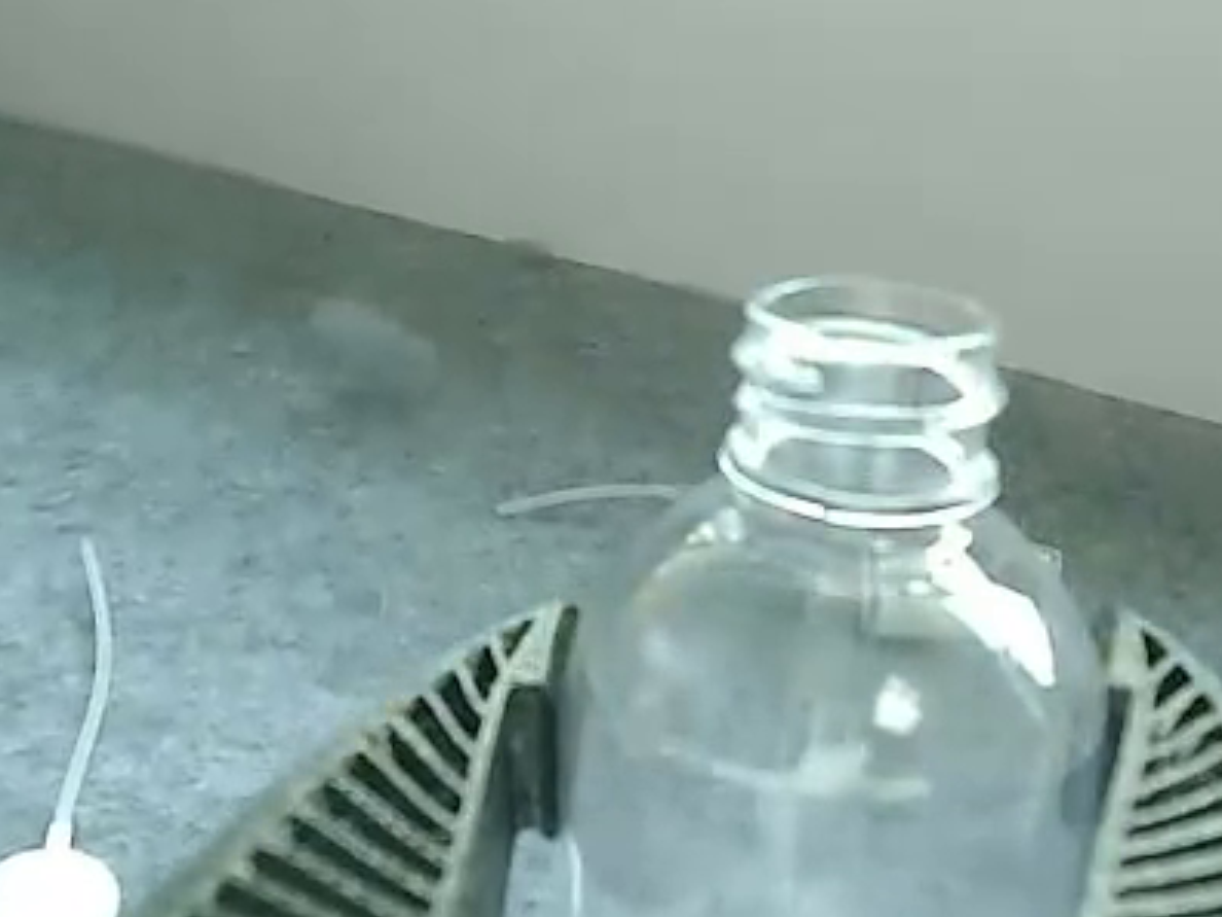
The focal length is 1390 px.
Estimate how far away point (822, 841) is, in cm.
10.6
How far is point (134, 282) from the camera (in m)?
0.470
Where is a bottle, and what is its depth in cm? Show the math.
Pixel: (831, 696)
Edge pixels: (560, 696), (1103, 696)
Size in the image = 1103 - 560 = 543 px
Physical size: about 4.5 cm
Depth = focal length * physical size / size in the image = 1390 * 4.5 / 543 = 11.5 cm
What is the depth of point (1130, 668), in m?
0.117
